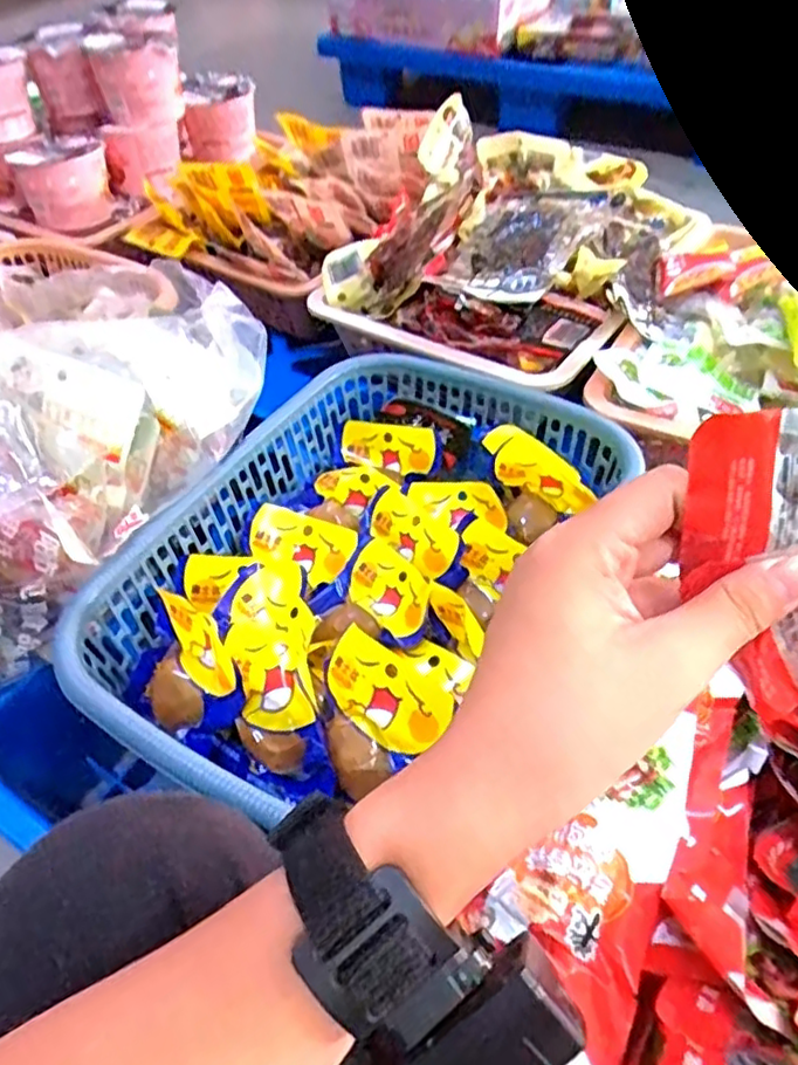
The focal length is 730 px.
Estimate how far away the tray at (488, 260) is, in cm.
65.6
